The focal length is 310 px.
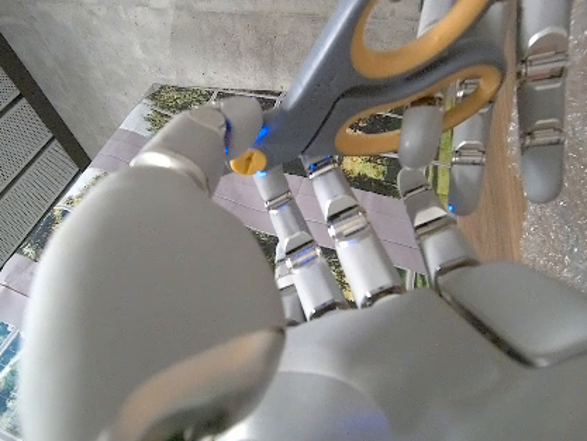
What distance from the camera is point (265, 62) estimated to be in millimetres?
937

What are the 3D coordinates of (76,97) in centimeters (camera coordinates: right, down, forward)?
(-90.7, -46.9, 125.7)

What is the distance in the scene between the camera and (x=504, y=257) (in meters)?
0.43

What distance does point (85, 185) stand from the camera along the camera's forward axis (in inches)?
25.84

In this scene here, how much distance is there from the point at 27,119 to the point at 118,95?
442 mm

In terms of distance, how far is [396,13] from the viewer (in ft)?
2.52

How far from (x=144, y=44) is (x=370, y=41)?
2.325ft

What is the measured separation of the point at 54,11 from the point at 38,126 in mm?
500

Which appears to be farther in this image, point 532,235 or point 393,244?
point 393,244

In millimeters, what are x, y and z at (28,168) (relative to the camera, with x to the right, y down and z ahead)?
(-1135, -204, 1265)

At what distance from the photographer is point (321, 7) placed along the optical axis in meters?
0.80

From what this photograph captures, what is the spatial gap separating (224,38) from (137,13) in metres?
0.28

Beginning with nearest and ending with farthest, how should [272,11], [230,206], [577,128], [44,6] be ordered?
[577,128]
[230,206]
[272,11]
[44,6]

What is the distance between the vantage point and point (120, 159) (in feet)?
2.37

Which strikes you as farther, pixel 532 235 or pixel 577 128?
pixel 532 235

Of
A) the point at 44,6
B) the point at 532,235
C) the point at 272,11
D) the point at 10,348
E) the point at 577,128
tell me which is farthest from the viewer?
the point at 44,6

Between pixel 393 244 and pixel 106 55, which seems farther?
pixel 106 55

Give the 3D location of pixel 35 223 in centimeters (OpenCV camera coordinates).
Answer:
(-115.4, 1.2, 131.8)

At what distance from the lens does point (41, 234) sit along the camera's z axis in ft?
1.86

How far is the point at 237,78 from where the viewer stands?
99.9 centimetres

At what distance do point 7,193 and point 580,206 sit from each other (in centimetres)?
167.8

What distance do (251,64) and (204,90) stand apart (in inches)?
6.42

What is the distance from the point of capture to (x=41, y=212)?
4.400 ft
